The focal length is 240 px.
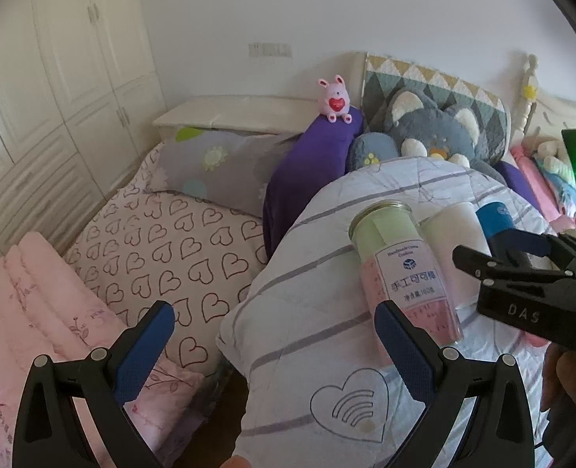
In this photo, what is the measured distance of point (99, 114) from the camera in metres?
1.03

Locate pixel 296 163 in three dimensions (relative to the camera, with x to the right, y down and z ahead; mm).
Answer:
(21, -174, 582)

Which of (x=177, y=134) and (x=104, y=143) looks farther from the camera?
(x=104, y=143)

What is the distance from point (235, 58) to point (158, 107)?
2.539 ft

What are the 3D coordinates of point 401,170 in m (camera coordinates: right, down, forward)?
(0.174, -0.095, 0.330)

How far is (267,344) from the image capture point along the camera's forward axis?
186 mm

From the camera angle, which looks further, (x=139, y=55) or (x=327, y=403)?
(x=139, y=55)

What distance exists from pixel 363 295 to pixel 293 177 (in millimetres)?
403

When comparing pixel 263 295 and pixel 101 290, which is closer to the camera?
pixel 263 295

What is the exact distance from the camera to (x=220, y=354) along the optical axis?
577 mm

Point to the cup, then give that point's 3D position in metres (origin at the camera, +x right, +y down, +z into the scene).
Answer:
(455,230), at (0.154, -0.003, 0.183)

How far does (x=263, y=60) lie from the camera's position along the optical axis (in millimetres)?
1054

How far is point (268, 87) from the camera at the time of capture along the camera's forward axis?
118.0 cm

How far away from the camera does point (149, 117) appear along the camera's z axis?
4.639ft

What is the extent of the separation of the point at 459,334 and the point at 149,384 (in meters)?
0.52

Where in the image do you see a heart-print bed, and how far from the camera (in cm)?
(168, 249), 77.7 cm

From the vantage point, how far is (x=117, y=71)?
0.99 meters

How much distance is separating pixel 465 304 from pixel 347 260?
12.5cm

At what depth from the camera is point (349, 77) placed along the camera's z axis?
0.82m
